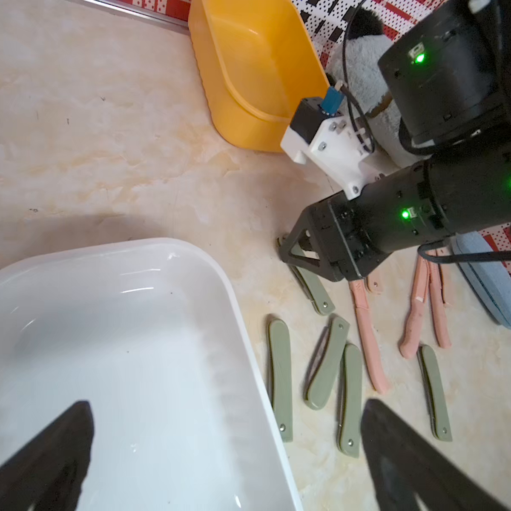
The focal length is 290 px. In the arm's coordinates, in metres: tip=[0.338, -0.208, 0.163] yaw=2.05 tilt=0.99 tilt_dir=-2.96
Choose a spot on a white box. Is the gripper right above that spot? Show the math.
White box: pixel (100, 354)
Where the gripper would land: (143, 407)
Error right in the image ≈ -0.036 m
Error up in the image ≈ 0.035 m
Image right, in the arm's axes = (cos(yaw), sin(yaw)) = (cos(2.05), sin(2.05)) = (-0.461, 0.887)
Image up, in the arm's axes = (-sin(yaw), cos(yaw)) = (-0.887, -0.461)
Move = error right × image right + error up × image up = -0.036 × (-0.461, 0.887) + 0.035 × (-0.887, -0.461) = (-0.014, -0.048) m
New position = tip + move = (0.338, -0.208) + (-0.014, -0.048) = (0.324, -0.256) m
Length of the move = √((-0.014)² + (-0.048)²) = 0.050 m
Lined up (within 0.02 m)? 0.050 ≥ 0.02, so no
